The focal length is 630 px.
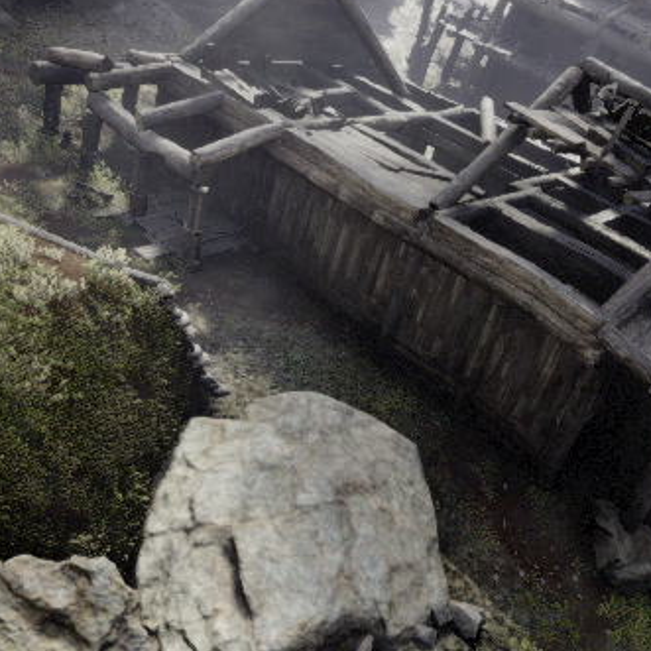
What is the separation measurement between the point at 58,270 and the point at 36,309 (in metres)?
1.01

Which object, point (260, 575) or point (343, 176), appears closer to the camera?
point (260, 575)

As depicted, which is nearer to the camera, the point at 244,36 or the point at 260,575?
the point at 260,575

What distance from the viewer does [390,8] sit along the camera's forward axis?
3856 cm

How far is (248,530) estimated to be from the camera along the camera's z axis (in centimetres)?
957

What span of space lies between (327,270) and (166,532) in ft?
27.5

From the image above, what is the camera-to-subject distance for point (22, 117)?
67.3ft

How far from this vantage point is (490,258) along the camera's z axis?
12990mm

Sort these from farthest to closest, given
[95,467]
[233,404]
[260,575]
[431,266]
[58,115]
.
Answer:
1. [58,115]
2. [431,266]
3. [233,404]
4. [95,467]
5. [260,575]

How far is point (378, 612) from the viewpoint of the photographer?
353 inches

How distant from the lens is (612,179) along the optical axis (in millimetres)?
12215

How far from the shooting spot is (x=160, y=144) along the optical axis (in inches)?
637

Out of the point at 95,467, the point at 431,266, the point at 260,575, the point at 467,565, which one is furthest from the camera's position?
the point at 431,266

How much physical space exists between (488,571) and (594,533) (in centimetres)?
266

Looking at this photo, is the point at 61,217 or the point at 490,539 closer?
the point at 490,539

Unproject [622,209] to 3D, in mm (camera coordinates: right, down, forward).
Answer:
(8260, -3141, 17264)

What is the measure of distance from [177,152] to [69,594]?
11.2 m

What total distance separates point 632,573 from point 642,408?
605 centimetres

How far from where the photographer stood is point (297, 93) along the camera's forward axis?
1886 cm

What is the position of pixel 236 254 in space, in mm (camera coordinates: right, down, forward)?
(-2242, -1737, 17387)

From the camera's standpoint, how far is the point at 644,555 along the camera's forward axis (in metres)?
11.6

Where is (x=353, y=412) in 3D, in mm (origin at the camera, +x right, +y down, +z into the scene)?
(559, 1702, 11936)

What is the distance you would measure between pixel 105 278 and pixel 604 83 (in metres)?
12.0
